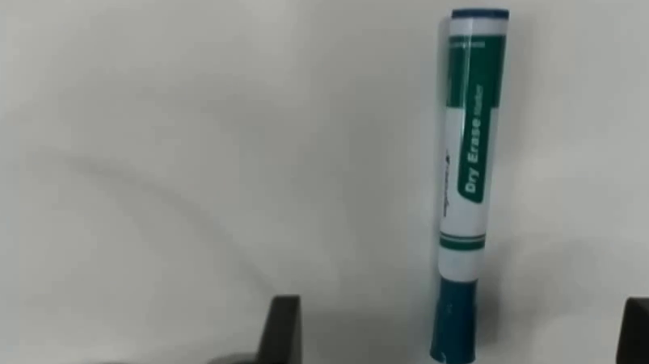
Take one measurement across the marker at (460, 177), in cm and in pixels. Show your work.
Actual size ≈ 12.5 cm
Opposite edges: (442, 363), (477, 8)
Size in the image = √((477 − 442)² + (363 − 8)²) = 357 px
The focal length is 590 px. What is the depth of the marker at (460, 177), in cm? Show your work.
Distance from the camera = focal length × actual size ÷ size in the image = 590 × 12.5 ÷ 357 = 20.7 cm
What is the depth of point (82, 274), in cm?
22.3
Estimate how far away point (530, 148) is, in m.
0.214
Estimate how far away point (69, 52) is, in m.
0.199
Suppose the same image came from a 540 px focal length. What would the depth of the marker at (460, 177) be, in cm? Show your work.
Distance from the camera = focal length × actual size ÷ size in the image = 540 × 12.5 ÷ 357 = 18.9 cm
